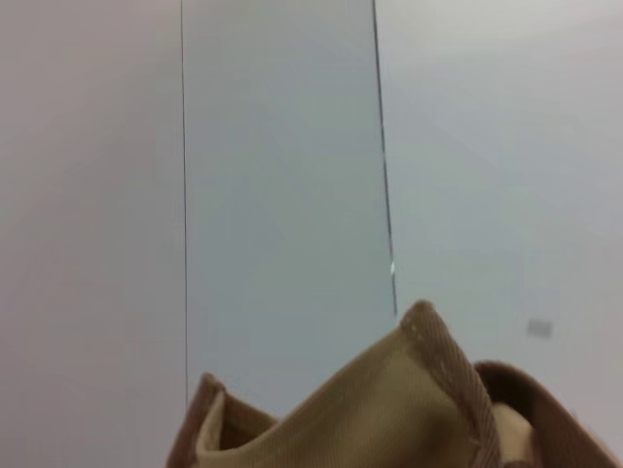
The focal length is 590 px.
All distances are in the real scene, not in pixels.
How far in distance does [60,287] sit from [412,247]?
0.569 metres

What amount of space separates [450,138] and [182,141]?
1.494 ft

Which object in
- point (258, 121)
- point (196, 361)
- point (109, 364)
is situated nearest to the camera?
point (109, 364)

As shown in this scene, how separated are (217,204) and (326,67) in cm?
32.2

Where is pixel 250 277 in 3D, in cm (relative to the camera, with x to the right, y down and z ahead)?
(-6.4, 4.8, 69.7)

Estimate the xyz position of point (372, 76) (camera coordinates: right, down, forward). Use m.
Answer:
(0.110, -0.262, 0.975)

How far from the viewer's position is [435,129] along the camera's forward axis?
932 millimetres

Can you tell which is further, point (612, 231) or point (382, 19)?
point (382, 19)

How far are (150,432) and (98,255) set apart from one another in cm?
17.5

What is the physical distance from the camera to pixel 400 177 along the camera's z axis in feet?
3.143

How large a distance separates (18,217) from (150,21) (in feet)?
0.827

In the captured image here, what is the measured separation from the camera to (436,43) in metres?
0.938

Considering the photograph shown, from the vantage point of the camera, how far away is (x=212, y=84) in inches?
26.77

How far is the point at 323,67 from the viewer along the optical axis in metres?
0.864

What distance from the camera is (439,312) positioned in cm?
90.3

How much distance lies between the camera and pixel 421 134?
0.944 meters

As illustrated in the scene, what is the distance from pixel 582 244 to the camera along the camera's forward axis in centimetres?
80.1

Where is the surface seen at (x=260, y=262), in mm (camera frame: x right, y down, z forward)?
(-54, 32, 714)

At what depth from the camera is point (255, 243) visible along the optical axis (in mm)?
710

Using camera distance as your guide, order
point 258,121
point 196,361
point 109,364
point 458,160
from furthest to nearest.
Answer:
point 458,160 → point 258,121 → point 196,361 → point 109,364

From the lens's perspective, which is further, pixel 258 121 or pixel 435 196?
pixel 435 196

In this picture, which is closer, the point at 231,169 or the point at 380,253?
the point at 231,169

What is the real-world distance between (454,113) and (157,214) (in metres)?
0.520
